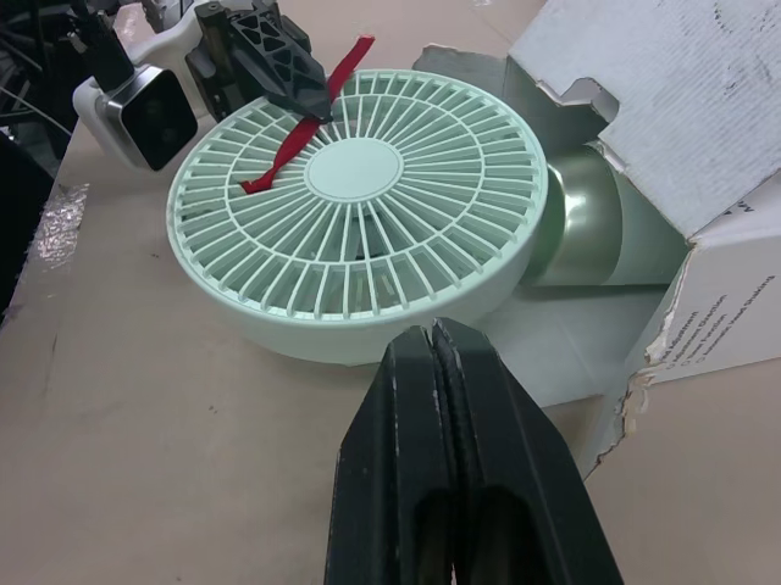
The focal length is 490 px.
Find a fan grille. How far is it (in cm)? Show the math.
Position in the image: (413, 194)
Opposite edges: (169, 231), (544, 161)
Size in pixels = sqrt((544 - 169)^2 + (231 - 161)^2) = 381 px
Physical size ≈ 12.5 cm
Depth = focal length * physical size / size in pixels = 490 * 12.5 / 381 = 16.1 cm
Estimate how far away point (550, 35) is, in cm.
18.4
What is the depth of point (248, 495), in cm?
16.9
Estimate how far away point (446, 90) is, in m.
0.186
